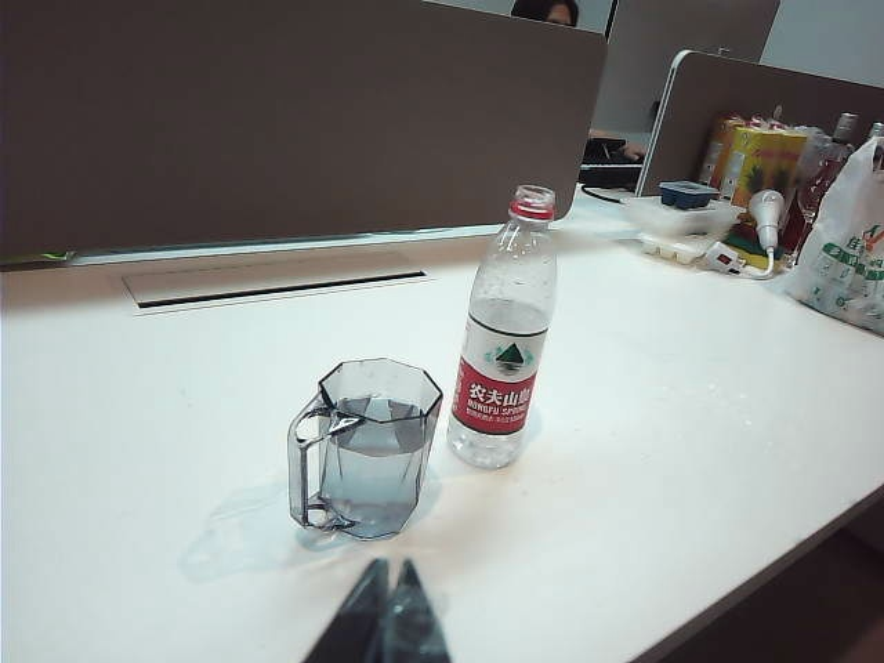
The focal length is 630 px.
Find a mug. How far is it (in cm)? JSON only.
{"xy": [362, 448], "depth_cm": 39.4}
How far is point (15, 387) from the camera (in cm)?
53.6
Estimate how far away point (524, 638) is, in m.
0.382
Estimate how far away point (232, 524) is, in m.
0.432
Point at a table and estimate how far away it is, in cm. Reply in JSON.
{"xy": [663, 416], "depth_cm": 64.4}
